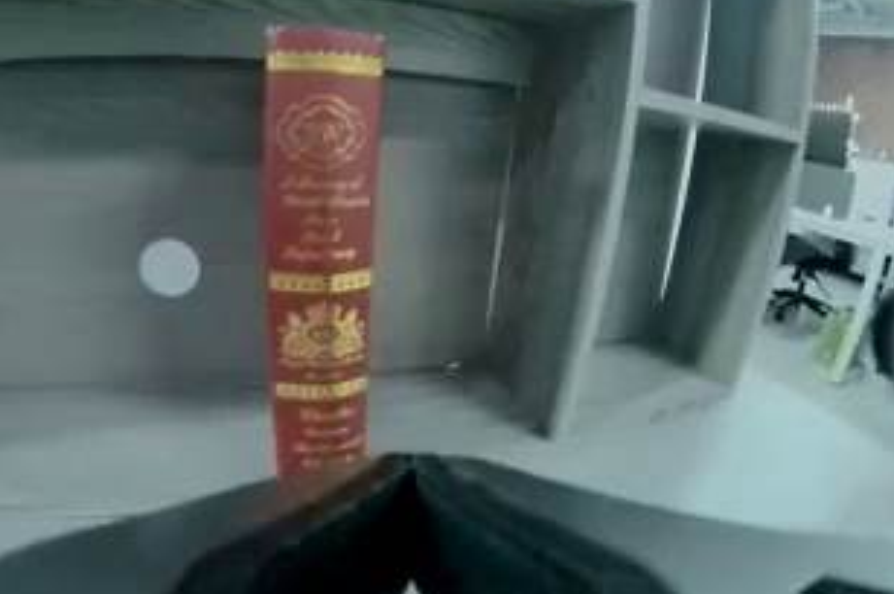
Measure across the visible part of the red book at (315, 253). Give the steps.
Physical size ≈ 5.0 cm
Endpoints: (263, 251), (374, 256)
Size in pixels = √((374 - 263)² + (256 - 251)²) = 111 px
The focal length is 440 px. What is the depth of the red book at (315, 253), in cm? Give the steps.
Distance from the camera = focal length × physical size / size in pixels = 440 × 5.0 / 111 = 19.8 cm
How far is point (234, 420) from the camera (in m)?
0.33
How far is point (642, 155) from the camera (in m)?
0.46
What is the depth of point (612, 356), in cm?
48.2
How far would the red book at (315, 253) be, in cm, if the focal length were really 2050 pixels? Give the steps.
Distance from the camera = focal length × physical size / size in pixels = 2050 × 5.0 / 111 = 92.3 cm
